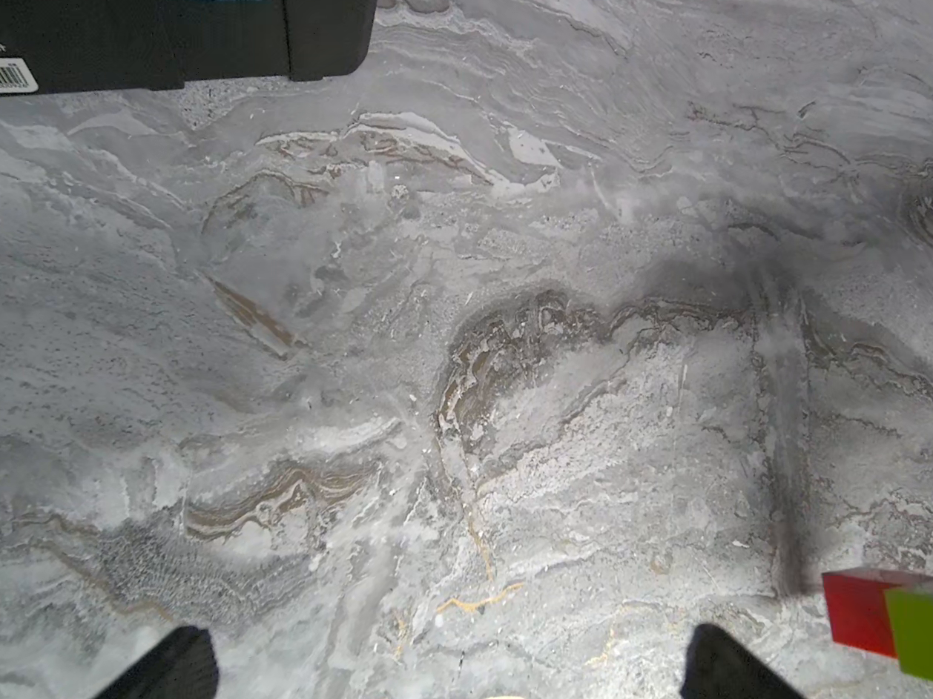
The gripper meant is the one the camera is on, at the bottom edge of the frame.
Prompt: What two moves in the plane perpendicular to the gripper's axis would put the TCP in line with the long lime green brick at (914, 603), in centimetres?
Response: 21.2 centimeters to the right, 10.3 centimeters down.

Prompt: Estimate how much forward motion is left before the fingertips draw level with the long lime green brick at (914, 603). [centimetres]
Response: 9.6 centimeters.

